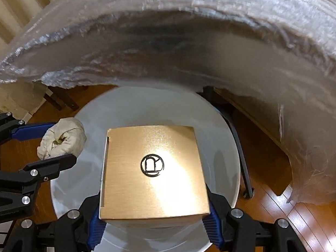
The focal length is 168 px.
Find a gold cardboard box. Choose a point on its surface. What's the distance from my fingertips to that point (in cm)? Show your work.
Where the fingertips would meet: pixel (157, 188), depth ≈ 12.9 cm
Gold cardboard box: pixel (152, 173), depth ≈ 8.6 cm
Ahead = object depth - fingertip depth = 8.6 - 12.9 = -4.3 cm
Right of the fingertips ≈ -0.3 cm
Down from the fingertips ≈ -2.1 cm
Straight-line distance = sqrt(ahead^2 + right^2 + down^2) = sqrt((-4.3)^2 + (-0.3)^2 + (-2.1)^2) = 4.8 cm
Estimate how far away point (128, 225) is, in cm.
8.8
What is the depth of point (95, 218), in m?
0.08
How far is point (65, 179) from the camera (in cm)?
24.1
